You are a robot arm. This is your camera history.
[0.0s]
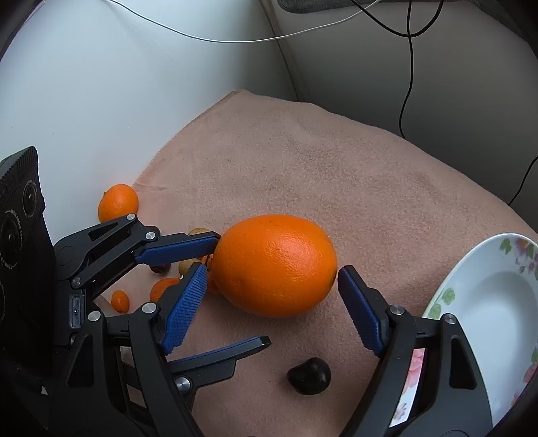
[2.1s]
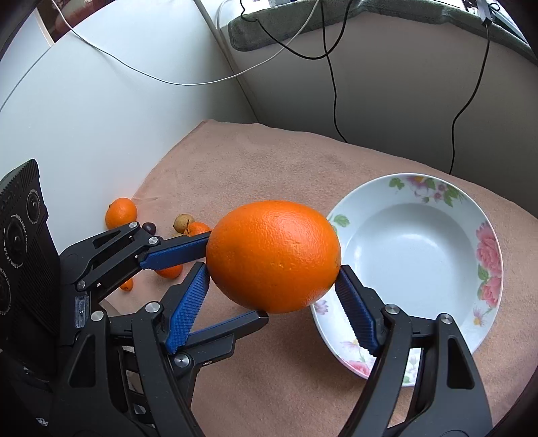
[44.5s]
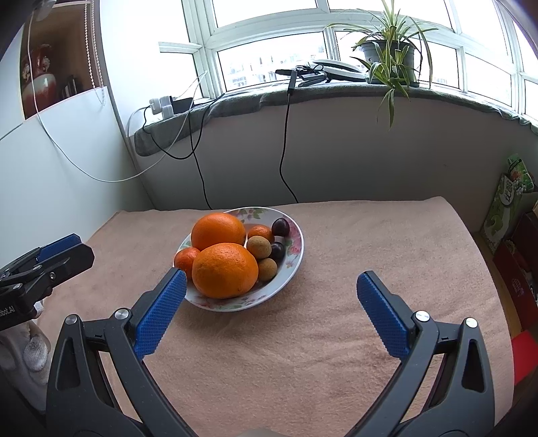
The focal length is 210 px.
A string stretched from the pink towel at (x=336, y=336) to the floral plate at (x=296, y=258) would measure 10.0cm.
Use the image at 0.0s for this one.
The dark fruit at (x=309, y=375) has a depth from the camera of 9.4cm.
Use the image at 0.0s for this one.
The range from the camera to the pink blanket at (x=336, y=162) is 18.3cm.
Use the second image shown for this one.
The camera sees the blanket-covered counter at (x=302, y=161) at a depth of 25.8cm.
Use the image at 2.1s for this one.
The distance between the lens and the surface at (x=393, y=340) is 5.2cm.
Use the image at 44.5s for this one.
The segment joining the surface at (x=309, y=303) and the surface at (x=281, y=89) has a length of 42.1cm.
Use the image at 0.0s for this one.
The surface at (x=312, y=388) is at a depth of 9.0cm.
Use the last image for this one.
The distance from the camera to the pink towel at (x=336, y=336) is 17.1cm.
